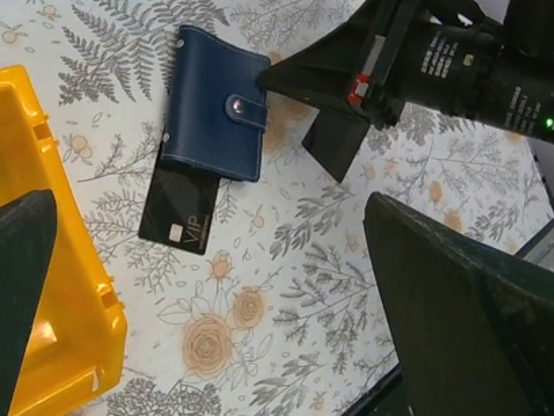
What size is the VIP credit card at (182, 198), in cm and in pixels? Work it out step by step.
Real size: about 5.6 cm
Edges: (170, 245), (190, 169)
Apparent size = sqrt((190 - 170)^2 + (245 - 169)^2) = 79 px
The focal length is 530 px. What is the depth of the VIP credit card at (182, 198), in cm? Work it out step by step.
Depth = focal length * real size / apparent size = 530 * 5.6 / 79 = 37.6 cm
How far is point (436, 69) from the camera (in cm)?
33.4
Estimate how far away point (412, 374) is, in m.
0.114
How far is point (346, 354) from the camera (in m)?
0.429
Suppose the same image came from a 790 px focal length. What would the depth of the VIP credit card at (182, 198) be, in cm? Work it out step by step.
Depth = focal length * real size / apparent size = 790 * 5.6 / 79 = 56.0 cm
